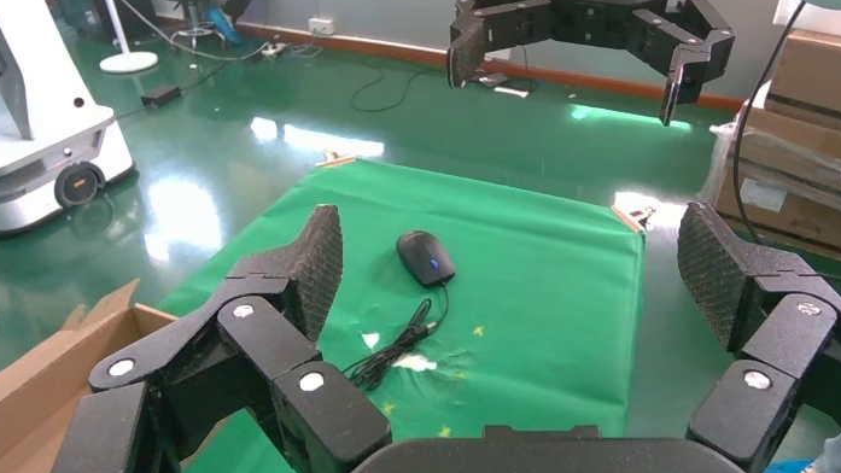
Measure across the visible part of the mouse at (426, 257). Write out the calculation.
Physical span ≈ 6.0 cm
Opposite edges: (407, 270), (443, 246)
Apparent span = √((443 − 407)² + (270 − 246)²) = 43 px
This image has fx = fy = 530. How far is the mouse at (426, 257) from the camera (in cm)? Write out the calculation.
Depth = focal length × physical span / apparent span = 530 × 6.0 / 43 = 74.0 cm
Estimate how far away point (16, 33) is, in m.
1.732
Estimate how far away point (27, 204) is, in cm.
190.2
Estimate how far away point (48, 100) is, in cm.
188.7
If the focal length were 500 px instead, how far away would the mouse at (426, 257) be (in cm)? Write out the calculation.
Depth = focal length × physical span / apparent span = 500 × 6.0 / 43 = 69.8 cm
